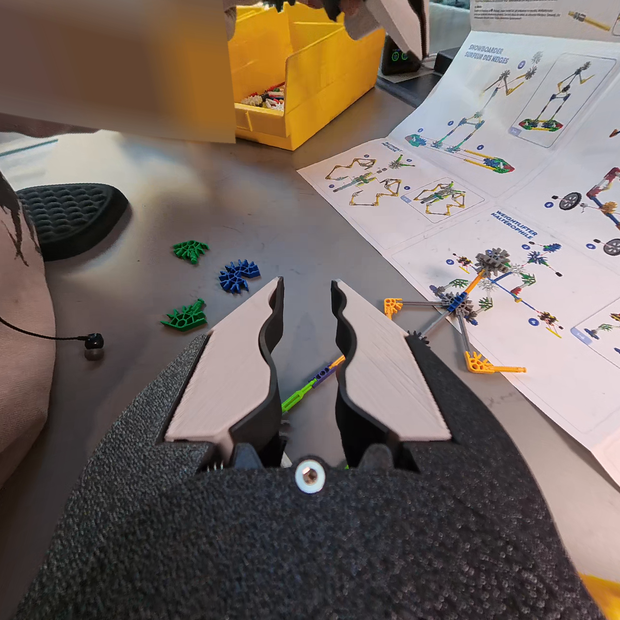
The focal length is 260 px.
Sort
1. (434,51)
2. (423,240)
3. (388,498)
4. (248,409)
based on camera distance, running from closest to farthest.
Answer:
(388,498), (248,409), (423,240), (434,51)

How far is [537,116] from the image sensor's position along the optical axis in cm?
26.7

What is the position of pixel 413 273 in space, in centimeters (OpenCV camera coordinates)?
(9.3, -3.3, 23.4)

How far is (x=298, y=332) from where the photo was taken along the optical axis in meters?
0.21

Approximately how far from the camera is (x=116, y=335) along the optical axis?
0.737ft

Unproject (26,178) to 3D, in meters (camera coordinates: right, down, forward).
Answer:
(-0.438, -0.204, 0.402)

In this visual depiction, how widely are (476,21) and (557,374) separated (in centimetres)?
40.6

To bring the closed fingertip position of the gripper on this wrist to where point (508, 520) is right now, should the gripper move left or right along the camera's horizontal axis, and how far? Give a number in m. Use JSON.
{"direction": "right", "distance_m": 0.038}

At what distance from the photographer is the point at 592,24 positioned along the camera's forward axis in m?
0.22

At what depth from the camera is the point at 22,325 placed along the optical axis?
0.660ft

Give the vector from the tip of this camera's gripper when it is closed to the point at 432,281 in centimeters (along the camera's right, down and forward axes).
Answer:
(10.7, -1.1, 7.4)

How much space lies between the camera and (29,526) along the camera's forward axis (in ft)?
0.50

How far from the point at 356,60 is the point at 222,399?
524 millimetres

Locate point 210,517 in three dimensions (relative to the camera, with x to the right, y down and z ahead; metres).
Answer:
(-0.018, 0.037, 0.046)

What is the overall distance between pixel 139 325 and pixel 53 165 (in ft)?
1.34

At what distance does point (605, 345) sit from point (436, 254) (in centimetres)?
13.1

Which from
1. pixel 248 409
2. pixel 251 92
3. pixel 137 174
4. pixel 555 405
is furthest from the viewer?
pixel 251 92

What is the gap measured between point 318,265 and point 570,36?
31.2cm

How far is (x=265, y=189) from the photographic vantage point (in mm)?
329

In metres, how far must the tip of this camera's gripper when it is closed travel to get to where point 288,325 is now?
0.07

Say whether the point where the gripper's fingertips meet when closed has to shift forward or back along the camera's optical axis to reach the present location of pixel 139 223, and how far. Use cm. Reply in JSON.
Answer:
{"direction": "forward", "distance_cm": 15.9}

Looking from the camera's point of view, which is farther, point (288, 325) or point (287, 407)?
point (288, 325)

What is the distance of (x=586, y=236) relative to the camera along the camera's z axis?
0.23 metres

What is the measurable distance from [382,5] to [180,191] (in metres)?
0.28

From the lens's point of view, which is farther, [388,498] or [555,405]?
[555,405]

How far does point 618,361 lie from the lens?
0.17 meters

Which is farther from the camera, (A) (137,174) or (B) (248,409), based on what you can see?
(A) (137,174)
